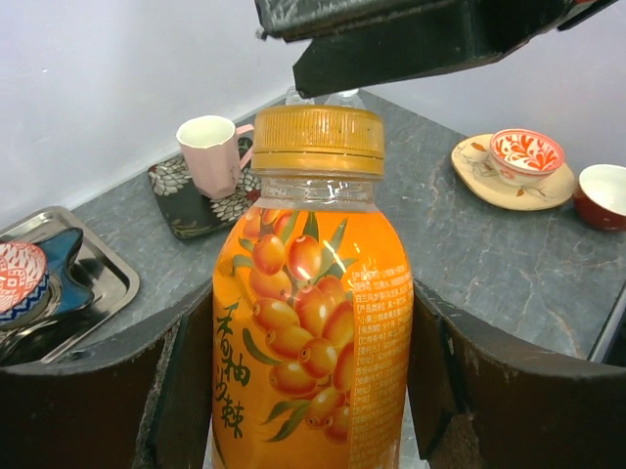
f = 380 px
Suppose a robot drags the pink mug a little to the right. Relative to the image, is that away from the centre or toward the centre?
toward the centre

Of the bottle at (314, 287) or the pink mug, which would a left-moving sweep hit last?
the pink mug

After applying np.flipud to the image, which would appear lower, the bottle at (314, 287) or the orange cap at (303, 139)?
the orange cap

In a depth map where nearer surfaces are rendered brighter, which of the pink mug or the bottle at (314, 287) would appear darker?
the pink mug

